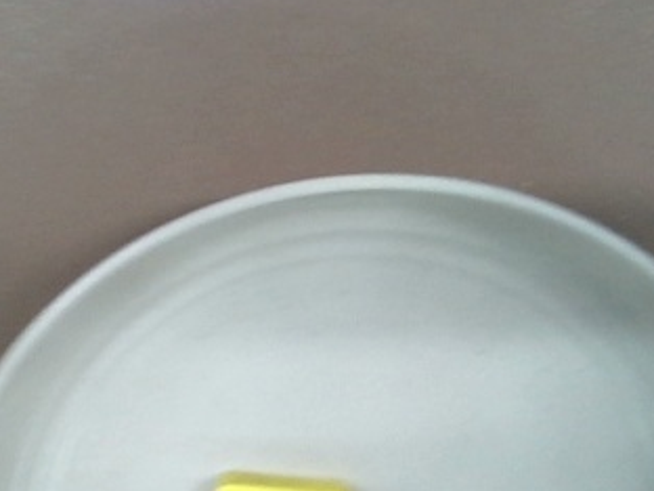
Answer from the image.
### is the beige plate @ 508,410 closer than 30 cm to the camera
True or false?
True

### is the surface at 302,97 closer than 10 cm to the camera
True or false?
False

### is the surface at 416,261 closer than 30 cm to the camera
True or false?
True

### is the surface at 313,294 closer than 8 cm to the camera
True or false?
False

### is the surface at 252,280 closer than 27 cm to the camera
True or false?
True

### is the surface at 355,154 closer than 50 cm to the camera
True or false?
True

